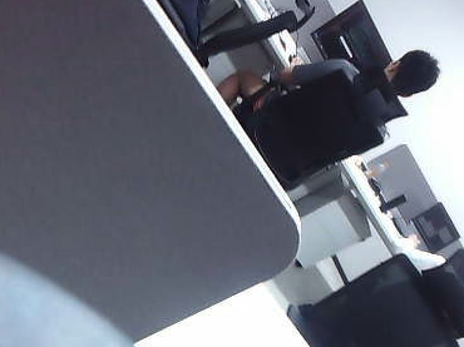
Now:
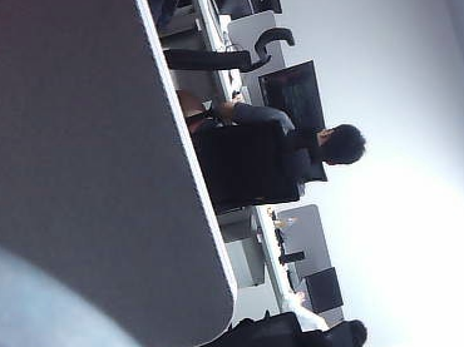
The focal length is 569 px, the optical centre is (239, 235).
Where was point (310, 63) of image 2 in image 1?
[359, 2]
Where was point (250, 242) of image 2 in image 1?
[346, 200]
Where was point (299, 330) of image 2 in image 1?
[415, 270]
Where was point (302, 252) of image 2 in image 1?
[403, 195]
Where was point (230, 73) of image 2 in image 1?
[280, 38]
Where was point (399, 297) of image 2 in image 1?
out of view
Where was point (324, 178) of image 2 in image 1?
[404, 113]
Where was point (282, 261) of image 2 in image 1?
[384, 209]
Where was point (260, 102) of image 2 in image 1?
[318, 57]
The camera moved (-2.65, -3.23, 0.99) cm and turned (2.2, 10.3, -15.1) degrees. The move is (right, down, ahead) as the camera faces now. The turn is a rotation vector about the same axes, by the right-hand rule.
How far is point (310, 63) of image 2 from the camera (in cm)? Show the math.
Match in image 1: (359, 2)
Lens distortion: small
With the camera's turn undone = (359, 2) rotated by (-2.2, -10.3, 15.1) degrees = (306, 58)
Disparity in y = 58 − 63 = -5 px, too small to triangulate
Depth by eye ≈ 352.4 cm
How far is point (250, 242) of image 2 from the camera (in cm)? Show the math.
Match in image 1: (346, 200)
Lens distortion: small
With the camera's turn undone = (346, 200) rotated by (-2.2, -10.3, 15.1) degrees = (246, 237)
Disparity in y = 237 − 242 = -5 px, too small to triangulate
Depth by eye ≈ 401.3 cm
